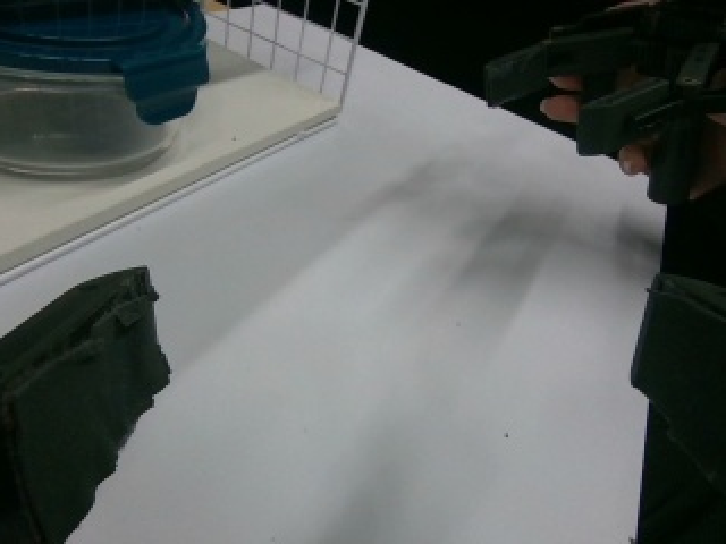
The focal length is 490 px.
I need to know: is the point at (534, 202) nearer the camera than the point at (85, 431) is? Write 1 for yes and 0 for no. 0
distance camera the point at (357, 352)
Answer in mm. Reply in plain English. As far as I can tell, the point at (357, 352) is 228 millimetres from the camera.
the depth at the point at (198, 375)? Answer in mm. Reply in plain English. The image puts the point at (198, 375) at a depth of 198 millimetres.
in the picture how much farther away the point at (618, 313) is than the point at (73, 134)
Answer in mm. Reply in plain English. The distance from the camera to the point at (618, 313) minus the distance to the point at (73, 134) comes out to 77 millimetres.
What distance is the point at (250, 230) from the camera at? Answer in mm. Reply in plain English. The camera sees the point at (250, 230) at a depth of 275 millimetres.
